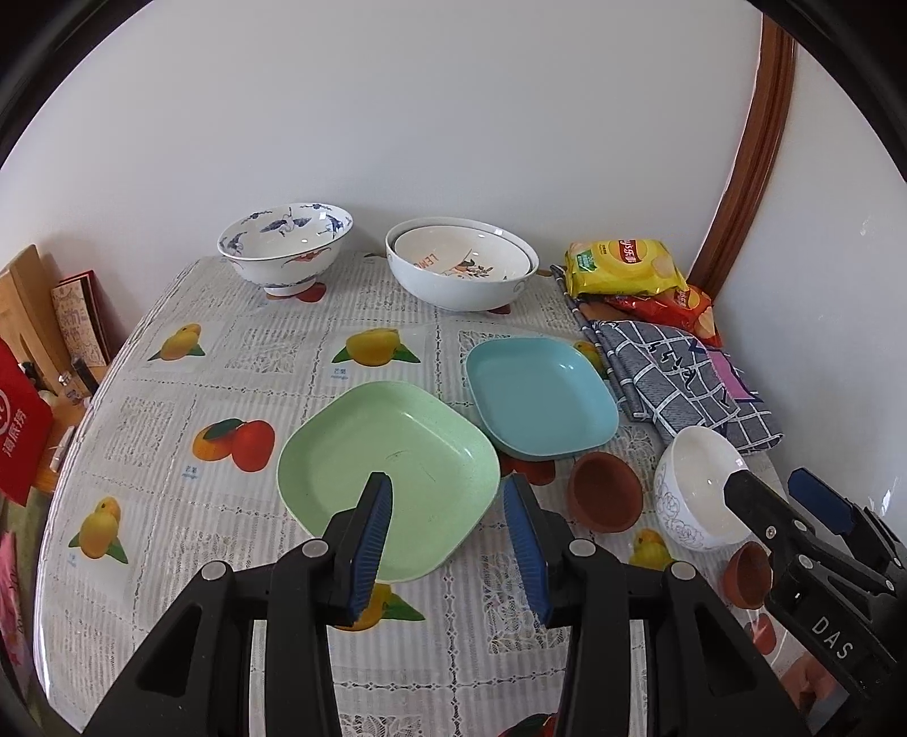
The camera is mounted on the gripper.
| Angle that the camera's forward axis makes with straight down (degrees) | 46 degrees |
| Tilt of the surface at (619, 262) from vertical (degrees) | 59 degrees |
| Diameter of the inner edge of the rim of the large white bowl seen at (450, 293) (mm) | 188 millimeters |
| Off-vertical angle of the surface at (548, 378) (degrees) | 82 degrees |
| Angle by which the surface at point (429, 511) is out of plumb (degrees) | 84 degrees |
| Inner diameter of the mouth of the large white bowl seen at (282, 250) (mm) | 165 millimeters |
